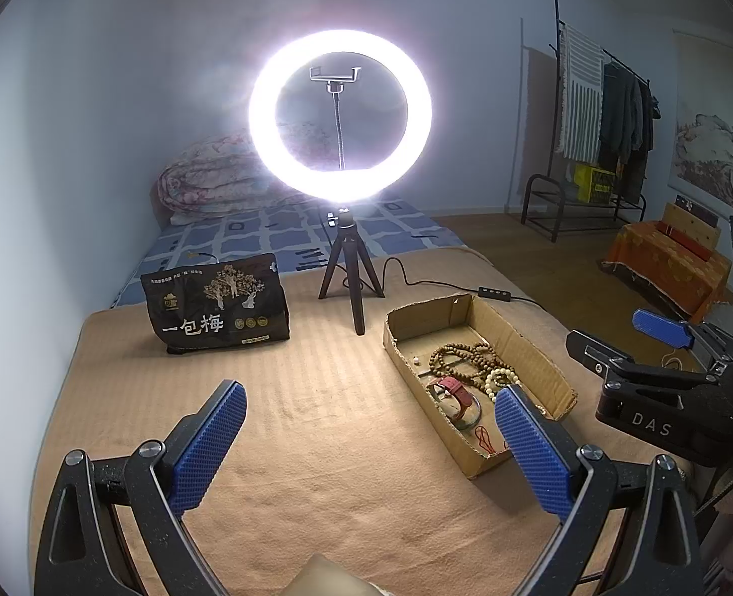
Distance of the tripod at column 354, row 285 from the lens (cm)? Digits only. 51.5
i need the depth for the black snack bag at column 218, row 310
Give it in cm. Digits only. 45.7
Depth to the point at column 273, row 274, please. Give it in cm. Digits only. 45.9
